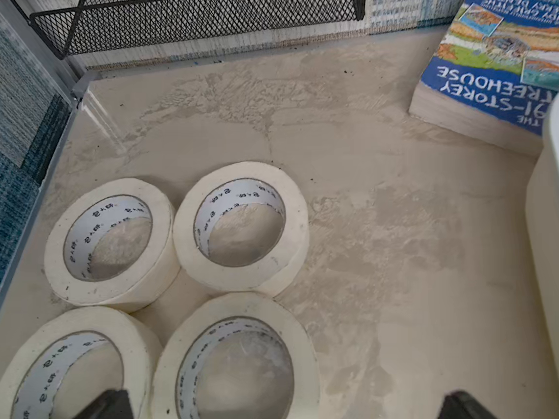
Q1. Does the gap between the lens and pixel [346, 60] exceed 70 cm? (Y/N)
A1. N.

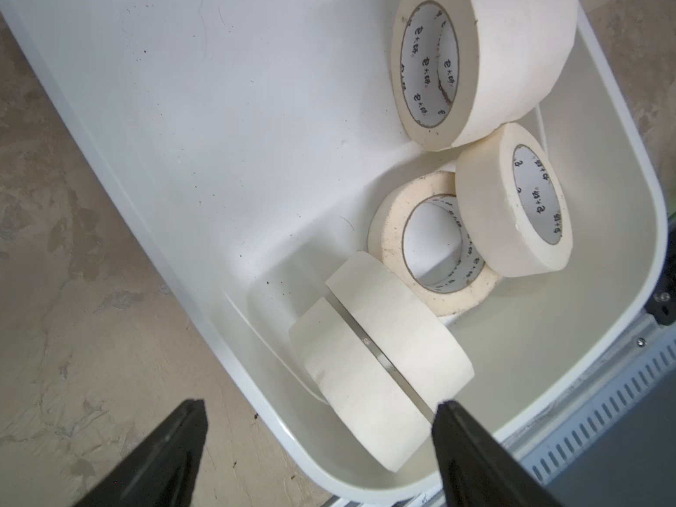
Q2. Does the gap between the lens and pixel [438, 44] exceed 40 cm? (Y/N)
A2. N.

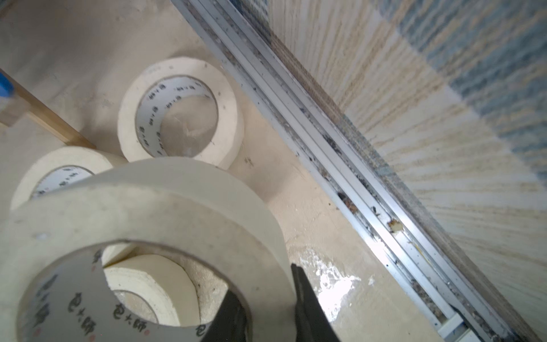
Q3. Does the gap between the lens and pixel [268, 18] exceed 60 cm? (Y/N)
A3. N.

